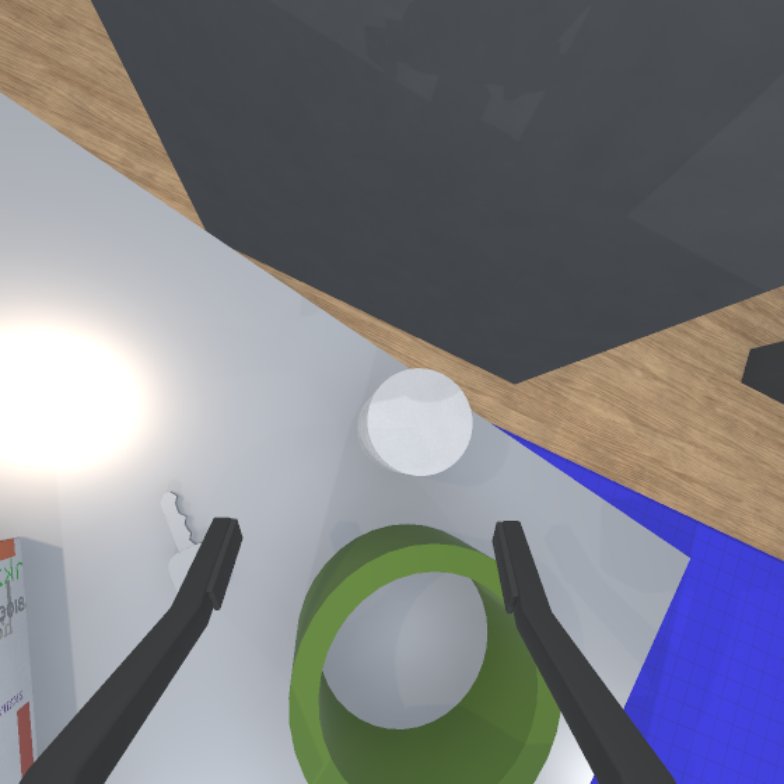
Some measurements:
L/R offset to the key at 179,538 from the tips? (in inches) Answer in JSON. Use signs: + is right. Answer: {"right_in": -3.2}
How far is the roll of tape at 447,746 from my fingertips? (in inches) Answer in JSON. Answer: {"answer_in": 4.3}
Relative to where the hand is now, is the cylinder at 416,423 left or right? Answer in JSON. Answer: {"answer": "right"}
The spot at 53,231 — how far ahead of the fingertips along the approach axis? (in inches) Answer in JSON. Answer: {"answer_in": 4.5}
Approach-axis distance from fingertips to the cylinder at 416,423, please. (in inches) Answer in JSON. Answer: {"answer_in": 1.6}
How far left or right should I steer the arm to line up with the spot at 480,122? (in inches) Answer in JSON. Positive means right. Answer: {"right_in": 3.6}
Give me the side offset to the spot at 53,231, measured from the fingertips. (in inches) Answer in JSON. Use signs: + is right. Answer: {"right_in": -5.6}
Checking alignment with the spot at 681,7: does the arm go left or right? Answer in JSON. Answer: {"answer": "right"}
